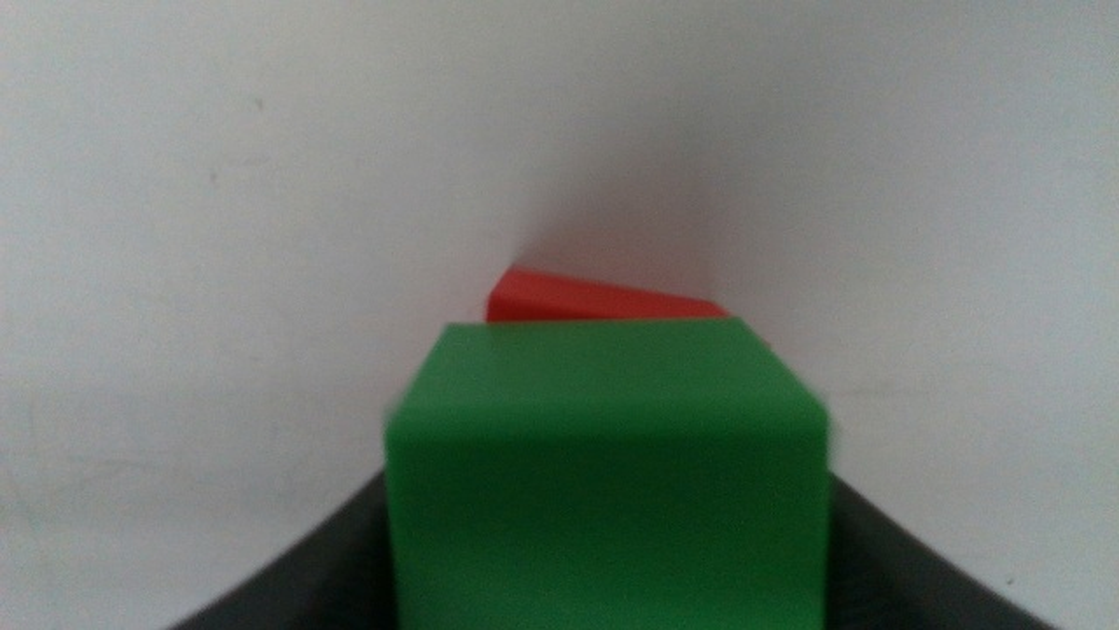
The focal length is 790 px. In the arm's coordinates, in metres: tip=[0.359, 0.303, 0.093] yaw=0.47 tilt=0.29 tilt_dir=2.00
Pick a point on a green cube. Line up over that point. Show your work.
Green cube: pixel (602, 473)
Going straight down, the gripper lands at: (596, 532)
Error right in the image ~ -0.002 m
Error up in the image ~ 0.018 m
Image right, in the arm's axes = (cos(yaw), sin(yaw)) = (cos(0.47), sin(0.47)) = (0.892, 0.453)
Image up, in the arm's axes = (-sin(yaw), cos(yaw)) = (-0.453, 0.892)
Move = error right * image right + error up * image up = -0.002 * (0.892, 0.453) + 0.018 * (-0.453, 0.892) = (-0.010, 0.015) m
New position = tip + move = (0.359, 0.303) + (-0.010, 0.015) = (0.349, 0.318) m
Length of the move = sqrt((-0.010)**2 + 0.015**2) = 0.018 m
Lined up before moving (within 0.02 m)? 0.018 < 0.02, so yes
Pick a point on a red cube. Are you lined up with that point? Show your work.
Red cube: pixel (595, 300)
Going straight down, the gripper lands at: (596, 532)
Error right in the image ~ 0.002 m
Error up in the image ~ 0.033 m
Image right, in the arm's axes = (cos(yaw), sin(yaw)) = (cos(0.47), sin(0.47)) = (0.892, 0.453)
Image up, in the arm's axes = (-sin(yaw), cos(yaw)) = (-0.453, 0.892)
Move = error right * image right + error up * image up = 0.002 * (0.892, 0.453) + 0.033 * (-0.453, 0.892) = (-0.013, 0.030) m
New position = tip + move = (0.359, 0.303) + (-0.013, 0.030) = (0.346, 0.333) m
Length of the move = sqrt((-0.013)**2 + 0.030**2) = 0.033 m
Lined up (within 0.02 m)? 0.033 >= 0.02, so no
